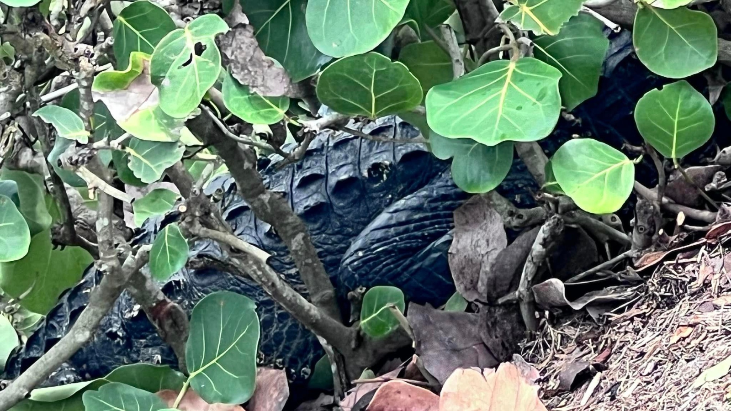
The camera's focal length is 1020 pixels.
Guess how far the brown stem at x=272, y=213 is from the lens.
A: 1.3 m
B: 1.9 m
A

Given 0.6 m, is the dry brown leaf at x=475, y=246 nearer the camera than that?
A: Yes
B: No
B

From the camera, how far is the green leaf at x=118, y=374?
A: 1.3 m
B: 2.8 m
A

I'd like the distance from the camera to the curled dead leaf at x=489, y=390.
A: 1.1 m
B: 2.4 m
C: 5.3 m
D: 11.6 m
A

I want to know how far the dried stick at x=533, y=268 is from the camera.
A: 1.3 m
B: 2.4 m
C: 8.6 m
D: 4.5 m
A

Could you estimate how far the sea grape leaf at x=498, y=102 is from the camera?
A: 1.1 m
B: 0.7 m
A

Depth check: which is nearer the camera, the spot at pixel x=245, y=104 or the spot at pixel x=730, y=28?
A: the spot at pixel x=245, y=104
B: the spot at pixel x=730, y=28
A

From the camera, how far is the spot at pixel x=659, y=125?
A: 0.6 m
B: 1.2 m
B

